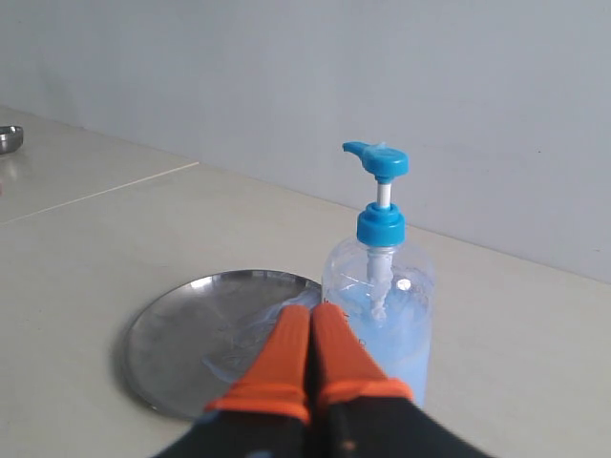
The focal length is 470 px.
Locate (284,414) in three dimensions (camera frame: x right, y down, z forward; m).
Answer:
(-0.003, 0.031, 0.072)

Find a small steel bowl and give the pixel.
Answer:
(8, 138)

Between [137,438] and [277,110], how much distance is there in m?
0.62

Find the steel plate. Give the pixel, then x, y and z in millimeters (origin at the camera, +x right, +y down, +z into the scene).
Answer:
(199, 330), at (-125, 144, 564)

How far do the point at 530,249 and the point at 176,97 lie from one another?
78.8 cm

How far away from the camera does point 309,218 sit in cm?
83.9

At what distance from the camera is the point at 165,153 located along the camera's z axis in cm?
119.6

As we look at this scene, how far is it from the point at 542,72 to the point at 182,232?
0.58 m

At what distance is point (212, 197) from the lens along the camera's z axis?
937 millimetres

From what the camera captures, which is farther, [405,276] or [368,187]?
[368,187]

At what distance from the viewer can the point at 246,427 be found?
0.223ft

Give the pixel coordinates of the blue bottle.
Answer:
(381, 291)

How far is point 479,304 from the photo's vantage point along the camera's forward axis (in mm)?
608

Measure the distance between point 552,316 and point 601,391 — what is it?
0.402ft

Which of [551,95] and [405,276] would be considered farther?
[551,95]

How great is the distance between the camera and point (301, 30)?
0.80 m

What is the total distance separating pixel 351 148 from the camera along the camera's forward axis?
361mm

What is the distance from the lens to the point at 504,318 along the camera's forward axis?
0.58 m

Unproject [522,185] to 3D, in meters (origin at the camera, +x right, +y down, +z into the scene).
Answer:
(0.312, -0.035, 0.676)

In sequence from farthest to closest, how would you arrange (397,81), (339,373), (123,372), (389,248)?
(397,81) > (123,372) > (389,248) > (339,373)
